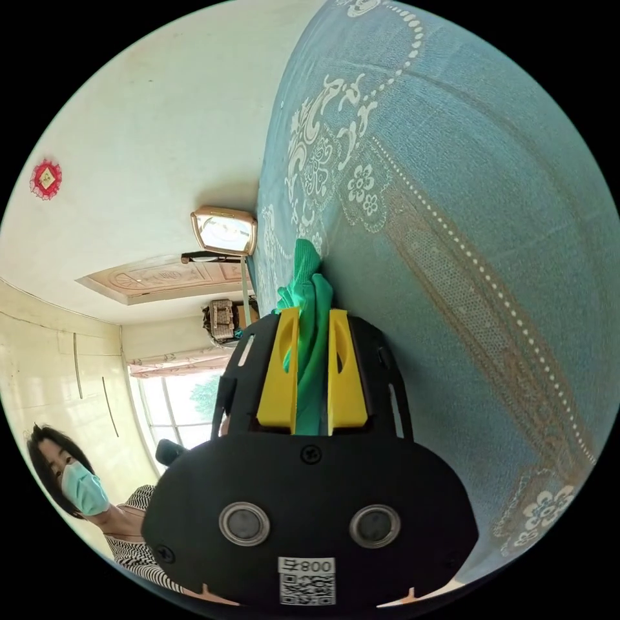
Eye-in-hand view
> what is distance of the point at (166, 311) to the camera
That's 267.3 cm.
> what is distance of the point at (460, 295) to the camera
That's 8.3 cm.
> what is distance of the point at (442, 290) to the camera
That's 9.5 cm.
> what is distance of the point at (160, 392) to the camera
That's 300.3 cm.
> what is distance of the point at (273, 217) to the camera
That's 56.3 cm.
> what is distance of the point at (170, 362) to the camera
That's 294.6 cm.
